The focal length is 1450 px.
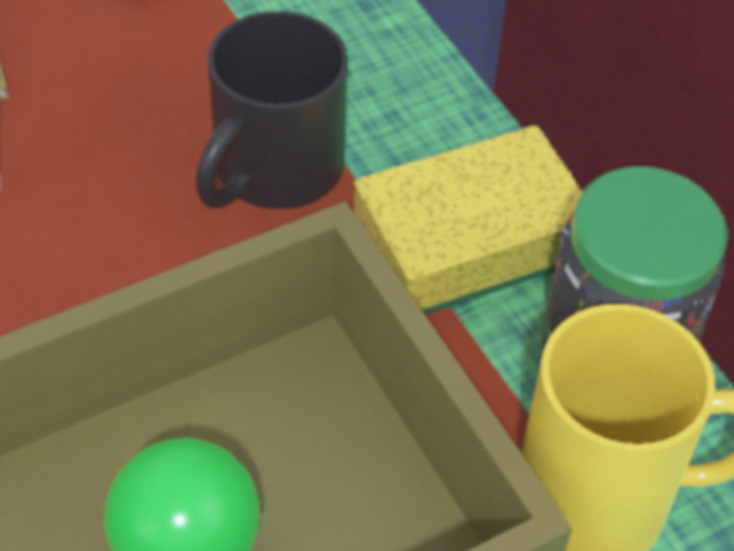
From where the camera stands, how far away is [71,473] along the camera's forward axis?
69.3cm

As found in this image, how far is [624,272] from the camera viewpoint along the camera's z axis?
64.7 centimetres

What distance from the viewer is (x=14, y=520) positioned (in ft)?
2.22

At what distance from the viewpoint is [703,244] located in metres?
0.66

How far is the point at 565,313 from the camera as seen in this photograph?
694 mm

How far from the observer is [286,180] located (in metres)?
0.78

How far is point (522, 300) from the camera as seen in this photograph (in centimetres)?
76.7

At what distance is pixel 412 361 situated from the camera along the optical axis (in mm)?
668

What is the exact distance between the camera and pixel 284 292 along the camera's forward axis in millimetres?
715
